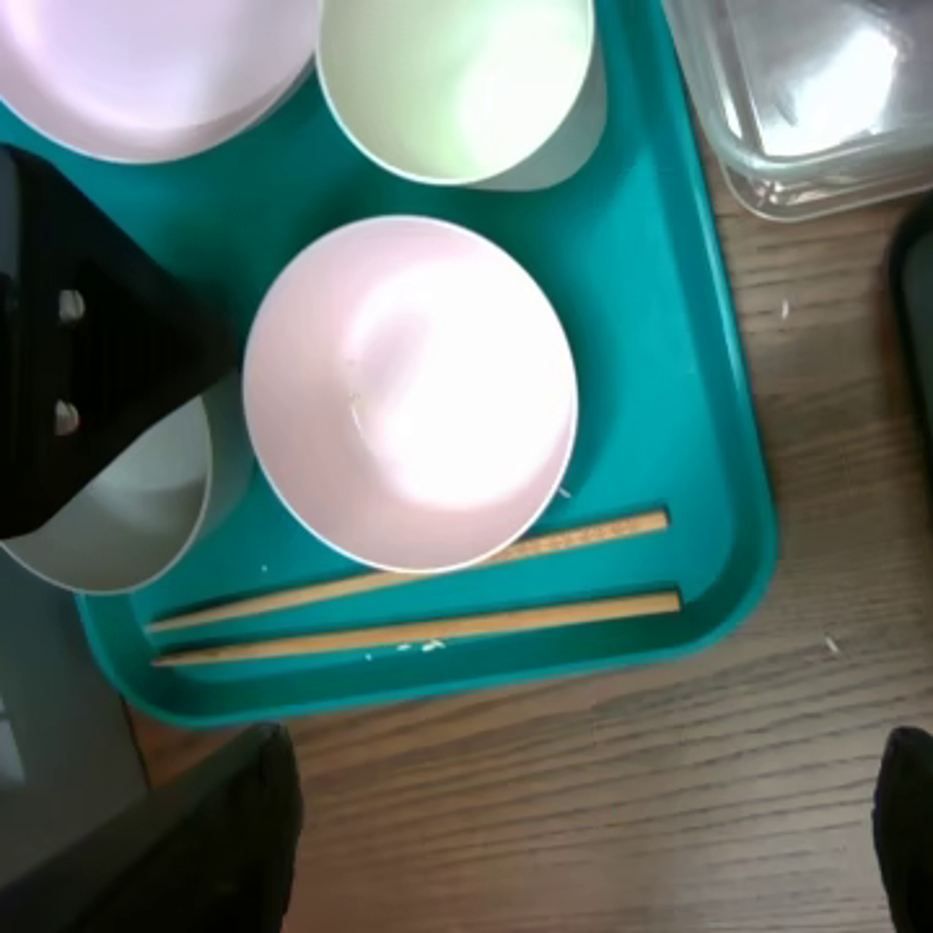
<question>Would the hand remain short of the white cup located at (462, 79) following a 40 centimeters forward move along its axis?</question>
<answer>No.</answer>
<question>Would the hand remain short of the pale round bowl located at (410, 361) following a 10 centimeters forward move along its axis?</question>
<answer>Yes.</answer>
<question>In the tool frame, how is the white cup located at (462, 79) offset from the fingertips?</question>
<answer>Left: 3.4 centimeters; up: 7.1 centimeters; forward: 18.0 centimeters.</answer>
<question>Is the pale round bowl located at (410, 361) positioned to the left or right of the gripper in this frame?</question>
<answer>Left.</answer>
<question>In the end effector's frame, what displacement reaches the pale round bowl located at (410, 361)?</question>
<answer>Left: 6.7 centimeters; down: 2.7 centimeters; forward: 23.6 centimeters.</answer>
